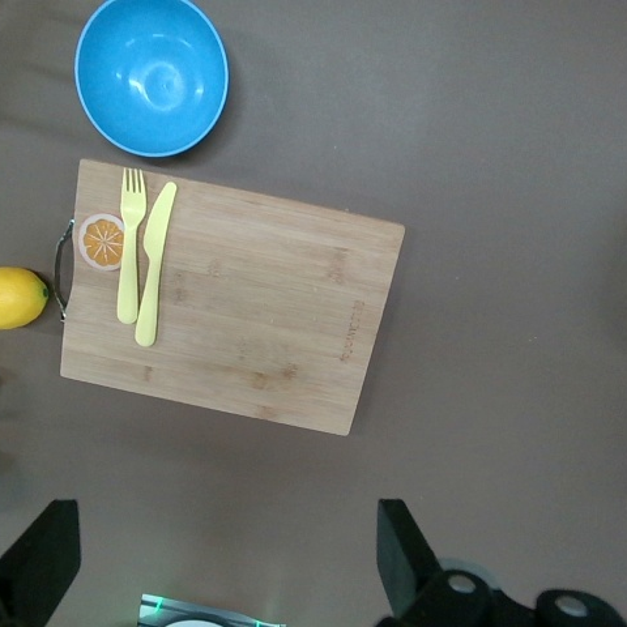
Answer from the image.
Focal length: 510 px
Query: Does the end effector need a leftward or rightward shift to align with the orange seen at (98, 235)?
Result: left
Query: How far do I shift left or right to line up with the plate seen at (150, 64)?
Result: 3.7 inches to the left
Query: How far ahead along the tool axis is the orange seen at (98, 235) from the TCP?
Result: 14.2 inches
Query: How far in front of the tool tip does the plate seen at (150, 64) sit along the gripper's pointing direction, ignoring sideways offset?
Result: 13.0 inches
